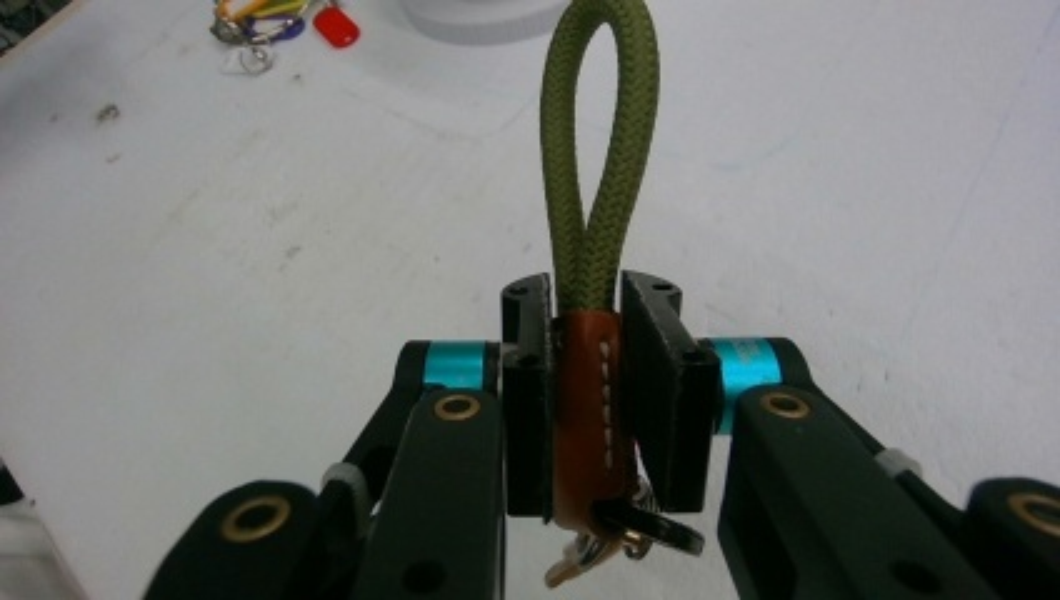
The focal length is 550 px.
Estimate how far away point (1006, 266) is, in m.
0.199
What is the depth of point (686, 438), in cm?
8.0
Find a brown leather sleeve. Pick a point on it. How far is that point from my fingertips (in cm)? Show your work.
Where the fingertips would meet: pixel (572, 331), depth: about 11.2 cm
Brown leather sleeve: pixel (593, 463), depth: about 9.4 cm
Forward = object depth - fingertip depth = 9.4 - 11.2 = -1.8 cm
Right of the fingertips: about 0.2 cm
Down from the fingertips: about 2.2 cm
Total distance = sqrt(forward^2 + right^2 + down^2) = sqrt((-1.8)^2 + 0.2^2 + 2.2^2) = 2.8 cm
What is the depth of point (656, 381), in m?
0.085
